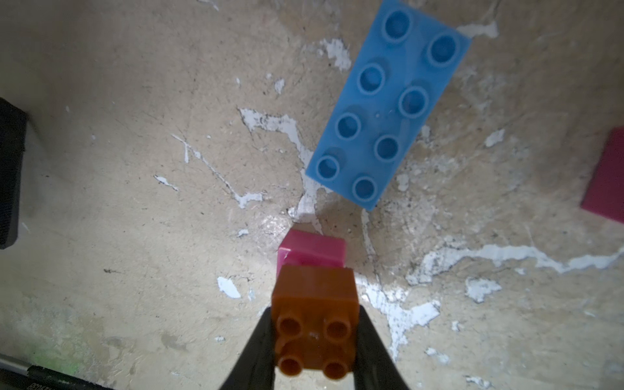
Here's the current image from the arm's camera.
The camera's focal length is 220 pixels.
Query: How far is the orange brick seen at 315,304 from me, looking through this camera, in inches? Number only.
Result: 3.1
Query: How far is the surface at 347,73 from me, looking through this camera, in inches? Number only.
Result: 3.8
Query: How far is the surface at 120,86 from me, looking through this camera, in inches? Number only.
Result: 4.7
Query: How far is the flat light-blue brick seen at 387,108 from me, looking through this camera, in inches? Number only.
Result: 3.2
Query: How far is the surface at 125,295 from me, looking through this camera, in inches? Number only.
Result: 6.4
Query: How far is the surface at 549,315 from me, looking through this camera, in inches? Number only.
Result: 4.2
